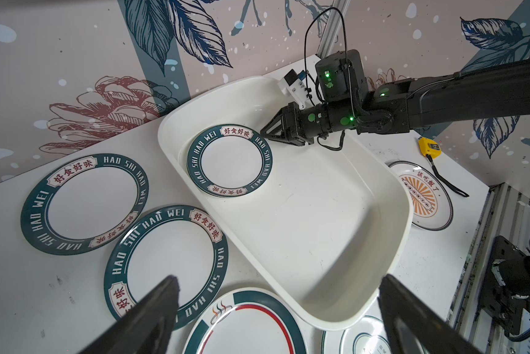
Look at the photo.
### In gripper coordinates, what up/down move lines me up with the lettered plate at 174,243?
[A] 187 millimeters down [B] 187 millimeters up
[A] 187 millimeters down

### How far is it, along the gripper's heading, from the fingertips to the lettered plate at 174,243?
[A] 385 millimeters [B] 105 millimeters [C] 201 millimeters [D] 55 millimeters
[C] 201 millimeters

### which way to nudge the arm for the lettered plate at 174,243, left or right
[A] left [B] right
[A] left

